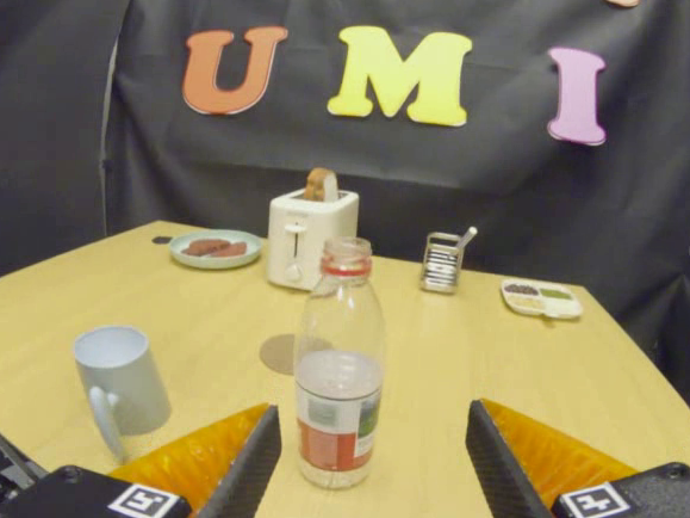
- If you measured from the camera, would the bottle near (337,349) or the white ceramic cup near (115,363) be closer?
- the bottle
- Width of the bottle near (337,349) please.
- about 54 mm
